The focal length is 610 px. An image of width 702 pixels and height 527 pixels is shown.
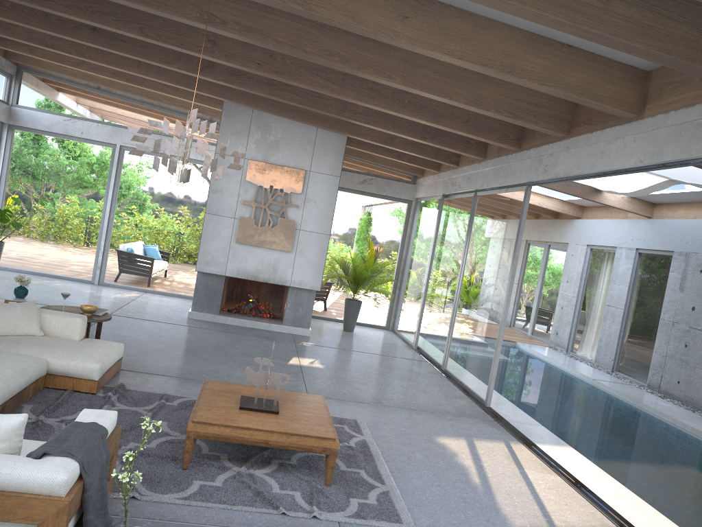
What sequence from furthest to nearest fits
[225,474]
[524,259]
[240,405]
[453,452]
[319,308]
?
[524,259], [319,308], [453,452], [240,405], [225,474]

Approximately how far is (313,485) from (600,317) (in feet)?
33.4

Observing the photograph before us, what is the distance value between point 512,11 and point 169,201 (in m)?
9.21

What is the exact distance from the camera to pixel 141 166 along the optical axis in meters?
11.6

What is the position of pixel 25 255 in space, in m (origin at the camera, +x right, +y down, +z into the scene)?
(-6.12, -0.15, 11.41)

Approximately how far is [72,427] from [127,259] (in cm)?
900

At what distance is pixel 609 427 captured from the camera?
25.4 feet

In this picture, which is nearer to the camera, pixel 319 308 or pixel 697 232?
pixel 697 232

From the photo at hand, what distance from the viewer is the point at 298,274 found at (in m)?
10.0

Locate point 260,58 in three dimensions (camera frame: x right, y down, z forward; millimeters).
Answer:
(-1009, -2290, 6804)

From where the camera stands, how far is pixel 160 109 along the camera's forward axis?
37.8 ft

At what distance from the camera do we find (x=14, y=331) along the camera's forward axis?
220 inches

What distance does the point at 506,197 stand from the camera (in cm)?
792

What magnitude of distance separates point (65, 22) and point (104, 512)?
6.57 m

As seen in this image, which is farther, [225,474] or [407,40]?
[407,40]

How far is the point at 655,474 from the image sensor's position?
20.1 ft

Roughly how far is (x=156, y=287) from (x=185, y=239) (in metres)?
1.07

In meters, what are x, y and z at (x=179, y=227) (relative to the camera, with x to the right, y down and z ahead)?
(-3.32, -0.70, 11.76)

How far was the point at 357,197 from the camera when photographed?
481 inches

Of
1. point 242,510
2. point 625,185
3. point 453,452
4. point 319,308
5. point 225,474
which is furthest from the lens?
point 319,308

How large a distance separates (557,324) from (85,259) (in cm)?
1043

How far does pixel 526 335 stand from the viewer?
51.0ft

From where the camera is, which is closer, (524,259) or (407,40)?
(407,40)
